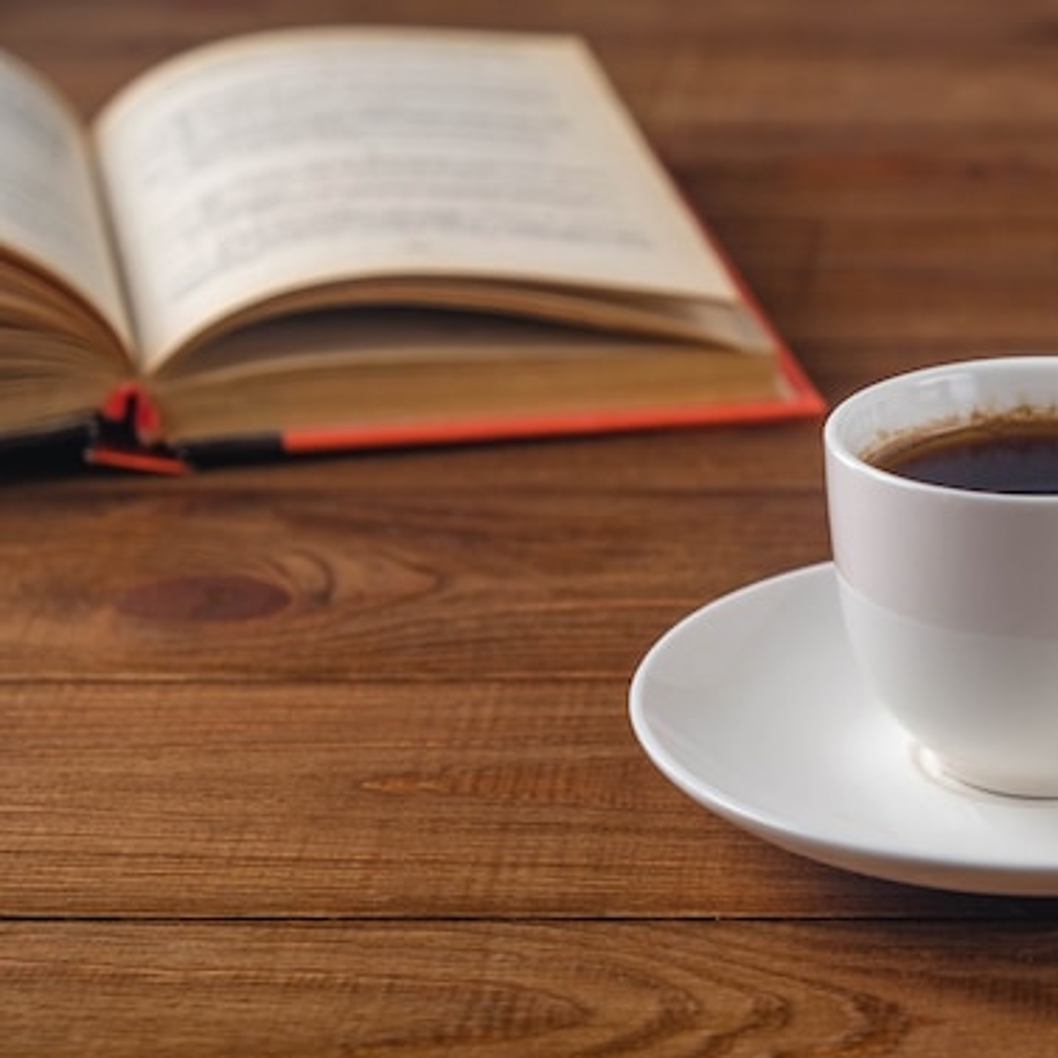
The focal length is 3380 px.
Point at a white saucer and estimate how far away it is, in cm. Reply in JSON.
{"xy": [899, 823], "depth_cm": 57.7}
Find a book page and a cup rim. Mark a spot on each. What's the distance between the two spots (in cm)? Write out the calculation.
Book page: at (385, 175), depth ≈ 86.3 cm
Cup rim: at (1048, 360), depth ≈ 61.6 cm
Difference in the image plane ≈ 16.9 cm
Depth difference = 86.3 - 61.6 = 24.7 cm
Total distance = √(difference in the image plane² + depth difference²) = √(16.9² + 24.7²) = 29.9 cm
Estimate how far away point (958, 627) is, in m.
0.57
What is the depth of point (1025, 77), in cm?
112.9
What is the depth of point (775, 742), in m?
0.60
